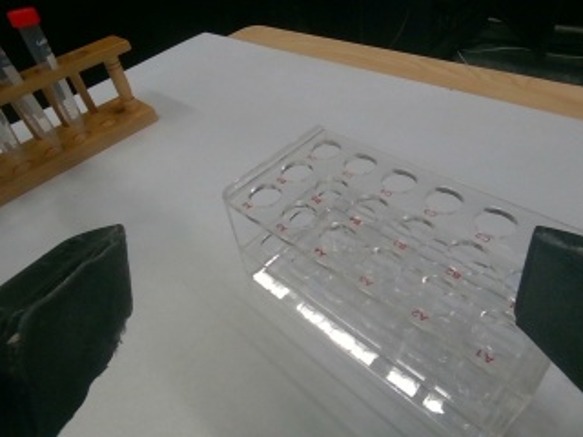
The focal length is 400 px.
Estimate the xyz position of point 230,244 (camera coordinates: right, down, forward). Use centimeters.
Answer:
(-4.3, 1.9, 27.9)

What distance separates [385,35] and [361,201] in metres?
1.507

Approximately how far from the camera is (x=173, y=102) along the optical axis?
1.478 feet

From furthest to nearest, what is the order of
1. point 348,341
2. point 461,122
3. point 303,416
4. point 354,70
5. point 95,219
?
point 354,70 > point 461,122 > point 95,219 > point 348,341 > point 303,416

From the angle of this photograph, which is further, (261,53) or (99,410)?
(261,53)

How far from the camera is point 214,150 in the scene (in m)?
0.368

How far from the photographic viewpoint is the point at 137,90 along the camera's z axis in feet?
1.603

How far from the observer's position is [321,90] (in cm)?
42.4

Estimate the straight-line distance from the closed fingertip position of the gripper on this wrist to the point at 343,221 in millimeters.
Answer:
73

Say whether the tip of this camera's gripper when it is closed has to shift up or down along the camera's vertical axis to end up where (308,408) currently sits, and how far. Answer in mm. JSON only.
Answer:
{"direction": "down", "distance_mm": 87}

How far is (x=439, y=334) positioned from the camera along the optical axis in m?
0.139

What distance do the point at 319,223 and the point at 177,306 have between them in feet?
0.385

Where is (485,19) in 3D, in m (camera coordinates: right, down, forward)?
(0.916, -0.944, 1.879)

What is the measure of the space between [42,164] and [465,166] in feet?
1.215

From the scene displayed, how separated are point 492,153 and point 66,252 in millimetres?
317

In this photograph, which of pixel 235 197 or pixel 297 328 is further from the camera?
pixel 297 328

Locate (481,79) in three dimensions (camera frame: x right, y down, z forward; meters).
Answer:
(0.207, -0.152, 0.434)

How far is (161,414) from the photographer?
0.200 metres

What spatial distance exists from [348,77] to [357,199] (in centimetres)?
28.5

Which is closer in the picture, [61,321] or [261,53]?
[61,321]

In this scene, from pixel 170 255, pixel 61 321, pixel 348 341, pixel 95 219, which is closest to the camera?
pixel 61 321

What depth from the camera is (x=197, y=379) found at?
0.691 ft

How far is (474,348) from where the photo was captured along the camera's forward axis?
0.134 metres

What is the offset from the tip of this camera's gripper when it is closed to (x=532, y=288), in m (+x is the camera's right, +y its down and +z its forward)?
(0.043, 0.008, -0.031)

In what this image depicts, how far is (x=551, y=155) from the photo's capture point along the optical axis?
0.302m

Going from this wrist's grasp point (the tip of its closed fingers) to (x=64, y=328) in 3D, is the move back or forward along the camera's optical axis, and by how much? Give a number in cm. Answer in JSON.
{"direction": "back", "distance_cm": 5.0}

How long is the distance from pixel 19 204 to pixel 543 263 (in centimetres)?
39.8
